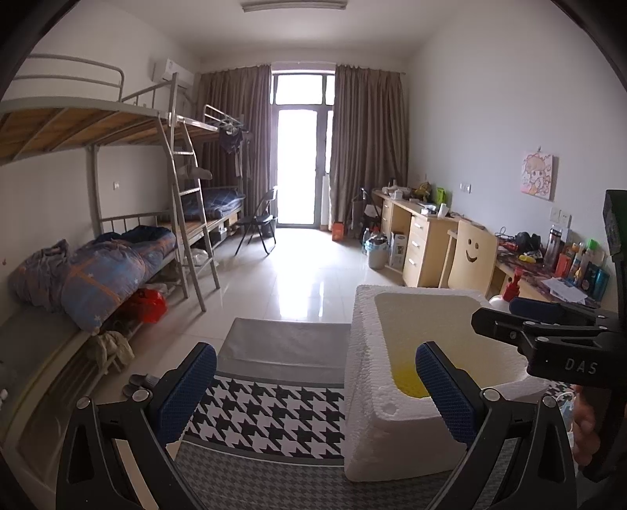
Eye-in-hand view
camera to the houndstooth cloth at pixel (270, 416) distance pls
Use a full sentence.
From the lens, the houndstooth cloth at pixel (270, 416) is about 0.9 feet away.
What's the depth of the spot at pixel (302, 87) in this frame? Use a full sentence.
The spot at pixel (302, 87) is at a depth of 9.8 feet.
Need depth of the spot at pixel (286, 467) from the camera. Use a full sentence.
Along the camera's viewing axis, the spot at pixel (286, 467) is 0.7 feet out.
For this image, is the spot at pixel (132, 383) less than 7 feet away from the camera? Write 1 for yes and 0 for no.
1
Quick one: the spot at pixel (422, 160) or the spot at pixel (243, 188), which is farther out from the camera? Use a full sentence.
Between the spot at pixel (243, 188) and the spot at pixel (422, 160), the more distant from the lens is the spot at pixel (243, 188).
